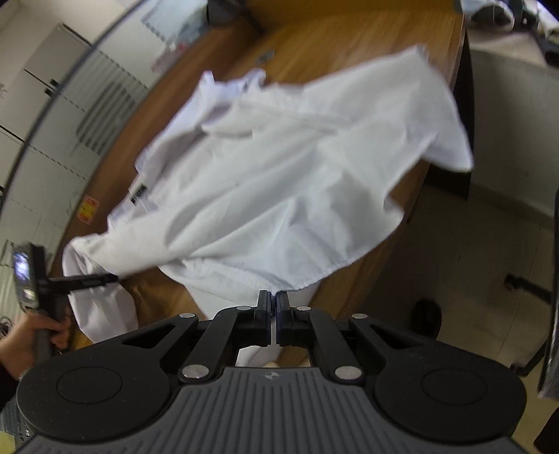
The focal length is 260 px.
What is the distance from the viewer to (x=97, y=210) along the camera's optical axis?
1.811 feet

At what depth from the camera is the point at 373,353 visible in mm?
66

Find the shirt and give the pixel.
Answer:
[297,175]

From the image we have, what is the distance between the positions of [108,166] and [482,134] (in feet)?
3.33

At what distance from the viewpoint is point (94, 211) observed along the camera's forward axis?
54.9 cm

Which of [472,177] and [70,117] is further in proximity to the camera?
[472,177]

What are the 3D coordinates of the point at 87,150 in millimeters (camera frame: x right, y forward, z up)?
(-444, 493, 224)

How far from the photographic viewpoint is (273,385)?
5.3cm

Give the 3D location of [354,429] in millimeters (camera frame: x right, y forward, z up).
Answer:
(16, 38, -35)

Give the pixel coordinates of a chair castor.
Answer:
[425, 316]

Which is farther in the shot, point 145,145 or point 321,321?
point 145,145

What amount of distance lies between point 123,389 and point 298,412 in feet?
0.13

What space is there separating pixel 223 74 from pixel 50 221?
1.978 feet

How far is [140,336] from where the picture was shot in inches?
2.87

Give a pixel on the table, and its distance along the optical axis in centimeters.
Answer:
(332, 42), 41.3 centimeters

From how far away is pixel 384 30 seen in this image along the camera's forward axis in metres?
0.34

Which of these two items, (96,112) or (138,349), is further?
(96,112)

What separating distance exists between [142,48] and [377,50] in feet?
1.77

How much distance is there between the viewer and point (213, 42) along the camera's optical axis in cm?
55.3

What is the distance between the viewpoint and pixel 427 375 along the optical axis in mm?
50
